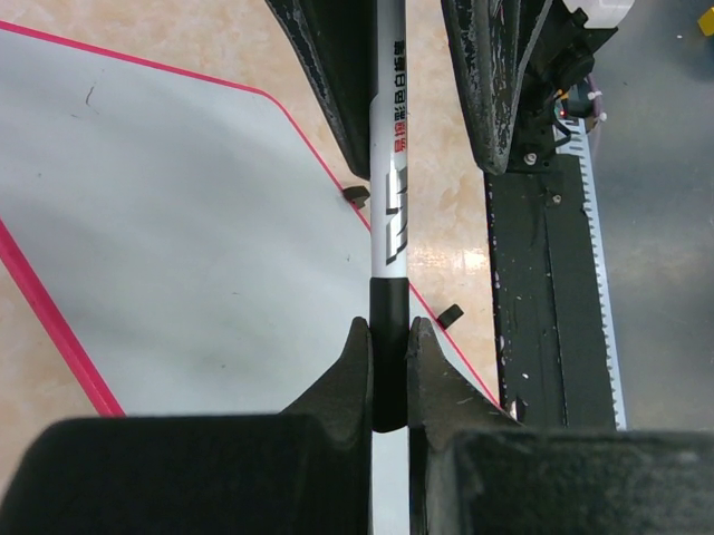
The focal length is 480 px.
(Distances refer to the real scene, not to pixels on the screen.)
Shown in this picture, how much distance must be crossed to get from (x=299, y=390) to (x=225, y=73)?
361 millimetres

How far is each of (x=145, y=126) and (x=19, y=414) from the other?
10.35 inches

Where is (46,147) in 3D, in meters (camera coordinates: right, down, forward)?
(-0.146, -0.057, 0.238)

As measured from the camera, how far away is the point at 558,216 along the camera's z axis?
0.51 meters

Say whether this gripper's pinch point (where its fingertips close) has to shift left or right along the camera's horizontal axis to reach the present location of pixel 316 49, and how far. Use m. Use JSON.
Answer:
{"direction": "left", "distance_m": 0.022}

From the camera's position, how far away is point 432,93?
0.54m

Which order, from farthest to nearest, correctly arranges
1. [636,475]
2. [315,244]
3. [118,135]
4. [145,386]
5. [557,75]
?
[557,75] > [315,244] > [118,135] > [145,386] > [636,475]

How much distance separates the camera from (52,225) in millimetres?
218

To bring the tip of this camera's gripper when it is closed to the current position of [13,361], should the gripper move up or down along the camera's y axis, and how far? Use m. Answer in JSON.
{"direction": "down", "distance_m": 0.056}

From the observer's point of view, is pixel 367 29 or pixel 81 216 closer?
pixel 367 29

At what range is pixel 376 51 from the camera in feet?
0.42

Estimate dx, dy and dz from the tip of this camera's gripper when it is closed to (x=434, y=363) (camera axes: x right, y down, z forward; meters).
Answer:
(0.004, 0.001, -0.046)

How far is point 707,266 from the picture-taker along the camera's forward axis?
1.722 ft

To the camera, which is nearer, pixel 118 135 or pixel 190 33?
pixel 118 135

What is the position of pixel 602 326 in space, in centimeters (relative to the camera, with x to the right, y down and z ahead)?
(25.9, 6.2, 48.6)

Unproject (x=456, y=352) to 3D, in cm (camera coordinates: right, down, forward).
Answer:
(9.7, 8.2, 45.9)

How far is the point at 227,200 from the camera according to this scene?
0.32m

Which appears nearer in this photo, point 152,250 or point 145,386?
point 145,386

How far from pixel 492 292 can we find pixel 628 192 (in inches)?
8.51

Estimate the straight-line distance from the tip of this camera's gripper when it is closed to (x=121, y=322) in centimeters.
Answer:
14.1

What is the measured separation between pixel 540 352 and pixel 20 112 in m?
0.44

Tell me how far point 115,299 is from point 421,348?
0.17m

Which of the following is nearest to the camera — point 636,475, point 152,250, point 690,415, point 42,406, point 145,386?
point 636,475

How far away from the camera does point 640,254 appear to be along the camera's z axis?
51.6 cm

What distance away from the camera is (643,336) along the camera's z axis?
0.49 metres

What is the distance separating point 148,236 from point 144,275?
2.4 centimetres

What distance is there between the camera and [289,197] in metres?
0.38
